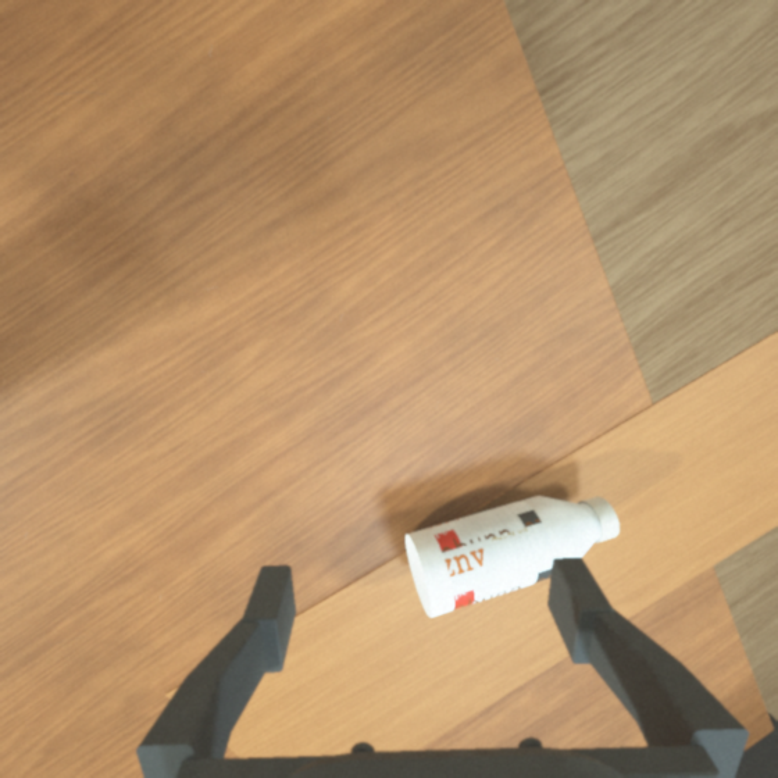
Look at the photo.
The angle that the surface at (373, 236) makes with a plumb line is 90°.
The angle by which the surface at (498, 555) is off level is 38°.
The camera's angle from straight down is 24°.
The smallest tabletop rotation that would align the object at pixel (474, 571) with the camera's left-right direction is 8°.
